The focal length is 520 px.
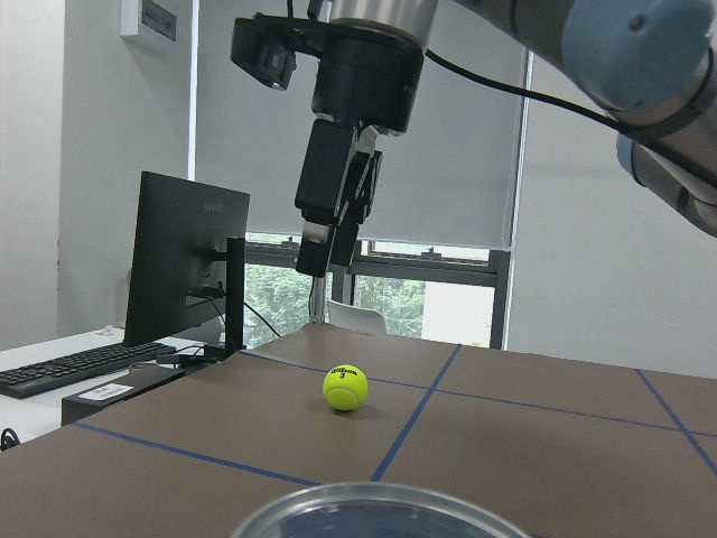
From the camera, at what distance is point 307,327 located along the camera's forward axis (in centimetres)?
134.3

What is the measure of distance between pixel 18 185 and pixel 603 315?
2544mm

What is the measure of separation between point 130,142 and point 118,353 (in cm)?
145.2

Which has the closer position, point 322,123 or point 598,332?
point 322,123

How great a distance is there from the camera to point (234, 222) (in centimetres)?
129.8

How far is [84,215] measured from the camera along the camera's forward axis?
2.220m

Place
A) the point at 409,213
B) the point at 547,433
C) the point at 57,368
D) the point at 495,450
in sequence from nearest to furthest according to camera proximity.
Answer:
the point at 495,450, the point at 547,433, the point at 57,368, the point at 409,213

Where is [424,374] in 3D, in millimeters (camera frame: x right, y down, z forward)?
(127, 202, 1011)

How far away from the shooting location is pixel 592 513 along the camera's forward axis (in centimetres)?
54.6

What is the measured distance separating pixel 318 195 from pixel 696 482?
2.014 feet

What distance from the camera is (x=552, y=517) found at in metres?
0.533

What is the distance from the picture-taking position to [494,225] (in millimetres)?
2447

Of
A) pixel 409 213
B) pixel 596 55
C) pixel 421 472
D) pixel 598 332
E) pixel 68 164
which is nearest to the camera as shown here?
pixel 596 55

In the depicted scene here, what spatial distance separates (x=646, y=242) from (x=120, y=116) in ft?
7.798

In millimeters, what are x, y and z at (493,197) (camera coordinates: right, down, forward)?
(632, -344, 2436)

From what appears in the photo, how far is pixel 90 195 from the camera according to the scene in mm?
2235

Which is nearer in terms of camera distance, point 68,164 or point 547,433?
point 547,433

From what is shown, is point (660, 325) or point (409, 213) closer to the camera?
point (660, 325)

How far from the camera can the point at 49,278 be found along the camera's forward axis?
7.038 ft

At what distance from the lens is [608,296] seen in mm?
2261

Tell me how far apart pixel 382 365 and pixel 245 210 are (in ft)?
1.914

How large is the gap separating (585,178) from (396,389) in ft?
5.738

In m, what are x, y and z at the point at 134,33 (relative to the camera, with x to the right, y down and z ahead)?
(-0.999, -1.064, 2.318)
